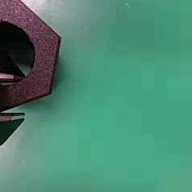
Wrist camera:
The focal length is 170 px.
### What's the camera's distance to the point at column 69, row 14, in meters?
The camera is 0.291 meters from the point at column 69, row 14.

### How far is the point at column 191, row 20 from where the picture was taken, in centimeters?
Roughly 32.5 centimeters.

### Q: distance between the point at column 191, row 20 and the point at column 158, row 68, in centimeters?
Close to 11.3 centimeters.

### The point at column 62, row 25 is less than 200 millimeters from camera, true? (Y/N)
N

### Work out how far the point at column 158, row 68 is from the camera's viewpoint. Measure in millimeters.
Close to 315 millimeters.

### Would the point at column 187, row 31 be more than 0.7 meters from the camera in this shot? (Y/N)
N

